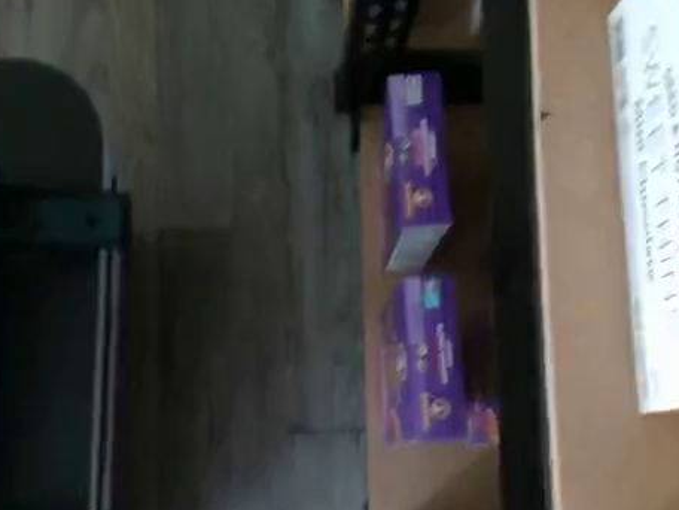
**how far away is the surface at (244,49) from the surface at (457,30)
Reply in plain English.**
Straight line: 265 mm.

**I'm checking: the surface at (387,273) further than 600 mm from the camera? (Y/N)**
Y

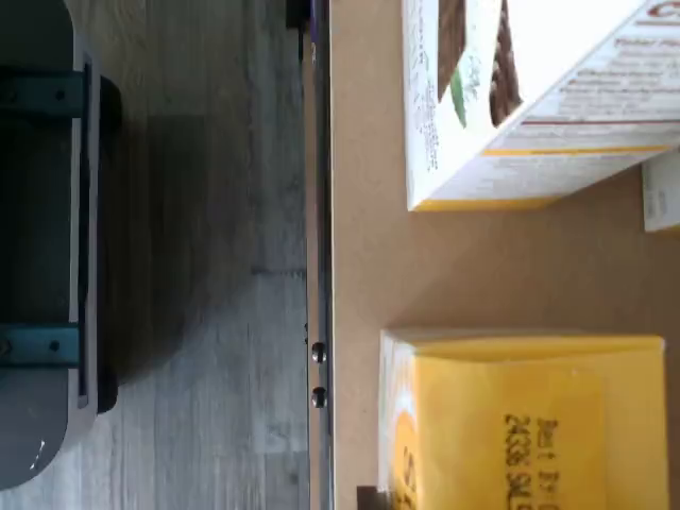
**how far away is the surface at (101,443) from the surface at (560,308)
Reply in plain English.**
Straight line: 846 mm.

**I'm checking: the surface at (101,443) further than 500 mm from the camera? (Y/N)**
Y

